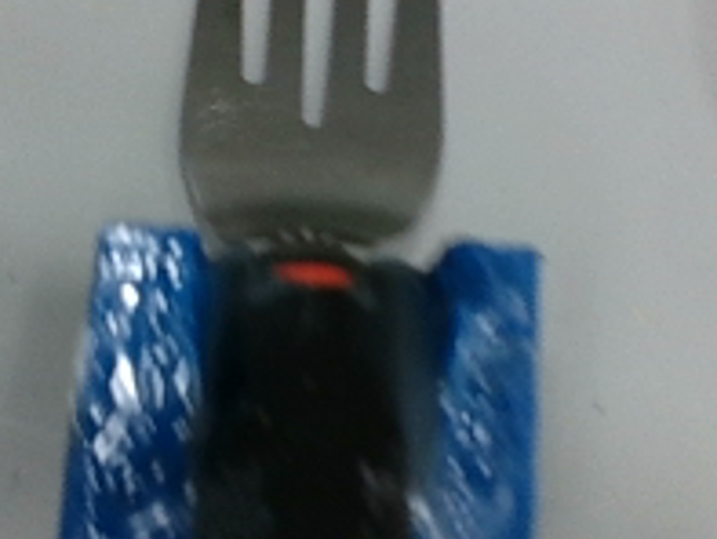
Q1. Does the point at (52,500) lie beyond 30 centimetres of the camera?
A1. no

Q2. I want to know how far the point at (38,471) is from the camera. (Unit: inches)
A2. About 6.1 inches.

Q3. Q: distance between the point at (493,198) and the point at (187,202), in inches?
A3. Best guess: 1.9 inches.

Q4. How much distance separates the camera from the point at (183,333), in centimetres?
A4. It's roughly 11.7 centimetres from the lens.

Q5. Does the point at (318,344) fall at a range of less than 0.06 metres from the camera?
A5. no

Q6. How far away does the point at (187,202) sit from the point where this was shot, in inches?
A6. It's 6.9 inches away.

